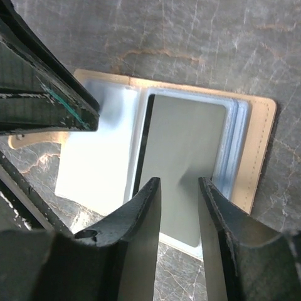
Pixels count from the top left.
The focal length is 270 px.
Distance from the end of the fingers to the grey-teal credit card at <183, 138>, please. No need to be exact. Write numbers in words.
three centimetres
